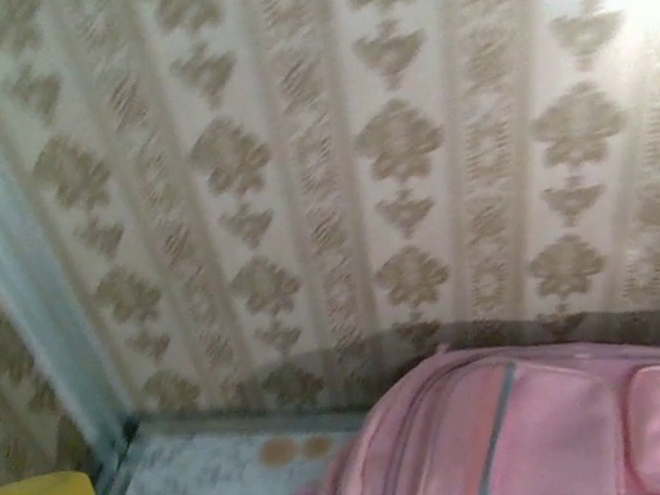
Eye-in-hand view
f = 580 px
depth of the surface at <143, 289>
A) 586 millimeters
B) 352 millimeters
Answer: A
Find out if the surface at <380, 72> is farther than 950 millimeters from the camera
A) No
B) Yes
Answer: A
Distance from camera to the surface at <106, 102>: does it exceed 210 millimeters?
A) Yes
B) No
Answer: A
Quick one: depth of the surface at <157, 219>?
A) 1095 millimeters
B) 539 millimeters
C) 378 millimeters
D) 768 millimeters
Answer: B
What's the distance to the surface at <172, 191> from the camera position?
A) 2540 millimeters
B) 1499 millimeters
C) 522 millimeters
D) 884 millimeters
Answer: C
